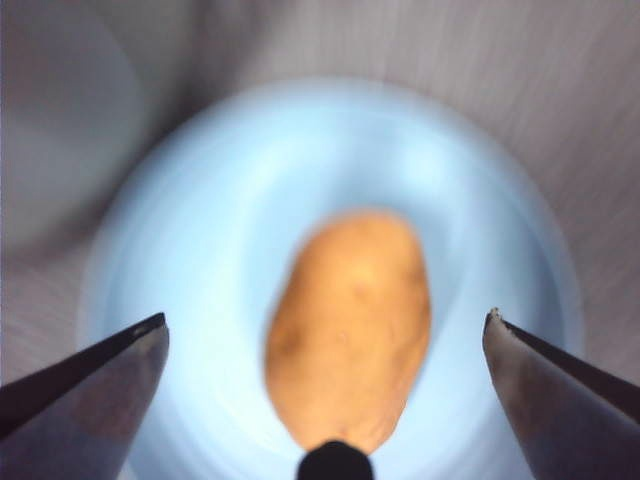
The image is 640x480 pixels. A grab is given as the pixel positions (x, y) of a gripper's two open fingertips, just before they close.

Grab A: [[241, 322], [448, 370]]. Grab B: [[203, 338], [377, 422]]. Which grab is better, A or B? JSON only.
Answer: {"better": "A", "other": "slips"}

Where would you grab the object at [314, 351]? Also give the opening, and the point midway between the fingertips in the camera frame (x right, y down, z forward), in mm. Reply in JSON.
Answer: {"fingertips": [[249, 301], [447, 360]], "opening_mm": 85, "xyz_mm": [7, 38, 187]}

